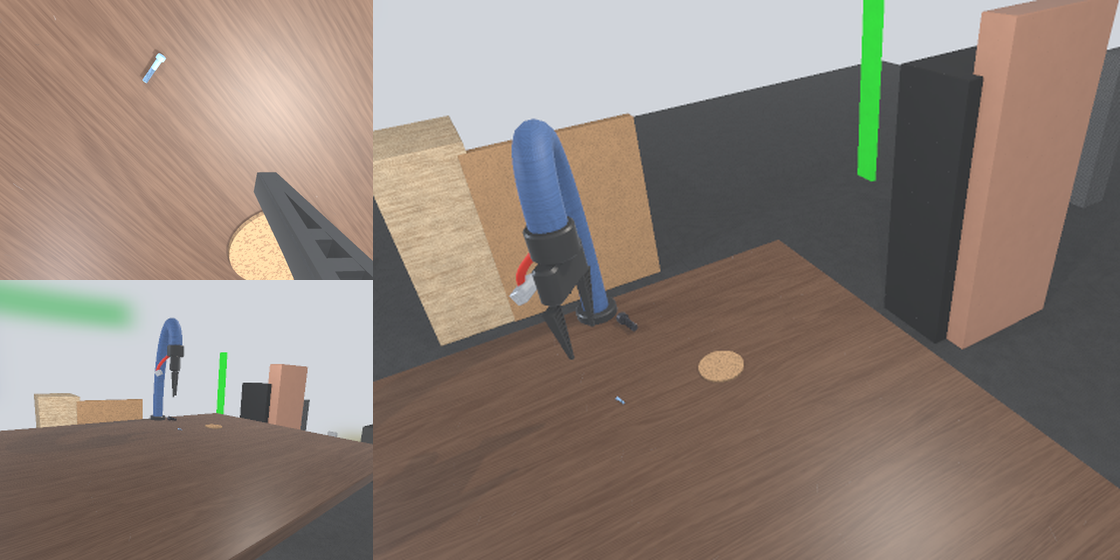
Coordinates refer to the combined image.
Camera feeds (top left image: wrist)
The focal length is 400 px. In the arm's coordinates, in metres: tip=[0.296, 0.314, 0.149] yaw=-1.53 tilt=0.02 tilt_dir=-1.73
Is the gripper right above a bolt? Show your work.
Bolt: at (154, 66)
Going straight down, the gripper lands at: (111, 28)
Error right in the image ≈ 0.027 m
Error up in the image ≈ -0.024 m
Image right, in the arm's axes = (cos(yaw), sin(yaw)) = (cos(-1.53), sin(-1.53)) = (0.041, -0.999)
Image up, in the arm's axes = (-sin(yaw), cos(yaw)) = (0.999, 0.041)
Move = error right * image right + error up * image up = 0.027 * (0.041, -0.999) + (-0.024) * (0.999, 0.041) = (-0.023, -0.028) m
Goal = tip + move = (0.296, 0.314) + (-0.023, -0.028) = (0.273, 0.286) m
Length of the move = sqrt((-0.023)^2 + (-0.028)^2) = 0.036 m
Lined up (within 0.02 m)? 0.036 >= 0.02, so no
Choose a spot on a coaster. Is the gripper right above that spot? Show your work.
Coaster: at (257, 252)
Going straight down, the gripper lands at: (111, 28)
Error right in the image ≈ 0.121 m
Error up in the image ≈ -0.195 m
Image right, in the arm's axes = (cos(yaw), sin(yaw)) = (cos(-1.53), sin(-1.53)) = (0.041, -0.999)
Image up, in the arm's axes = (-sin(yaw), cos(yaw)) = (0.999, 0.041)
Move = error right * image right + error up * image up = 0.121 * (0.041, -0.999) + (-0.195) * (0.999, 0.041) = (-0.190, -0.129) m
Goal = tip + move = (0.296, 0.314) + (-0.190, -0.129) = (0.106, 0.185) m
Length of the move = sqrt((-0.190)^2 + (-0.129)^2) = 0.230 m
Lined up (within 0.02 m)? 0.230 >= 0.02, so no
